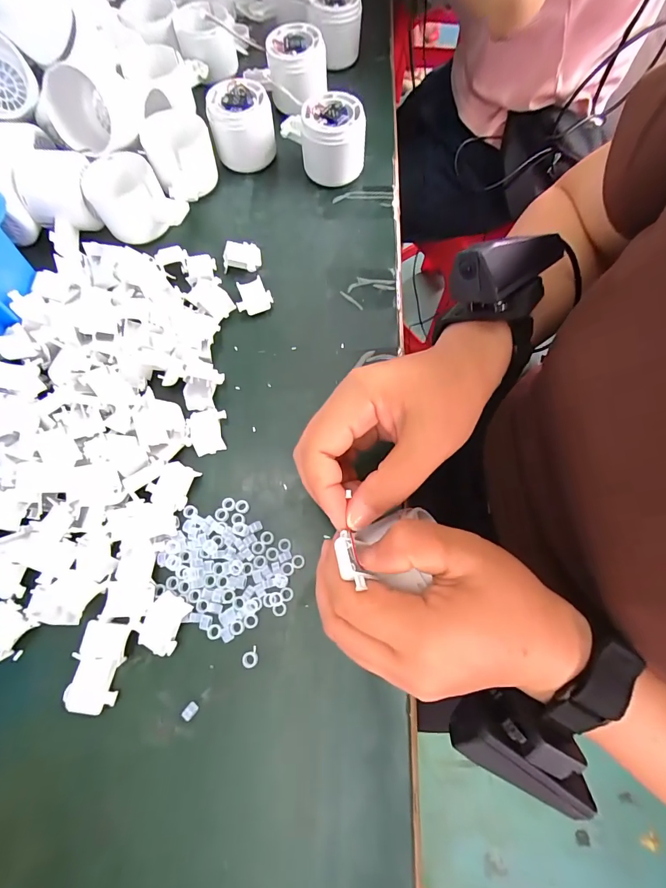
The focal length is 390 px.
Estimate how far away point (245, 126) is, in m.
0.356
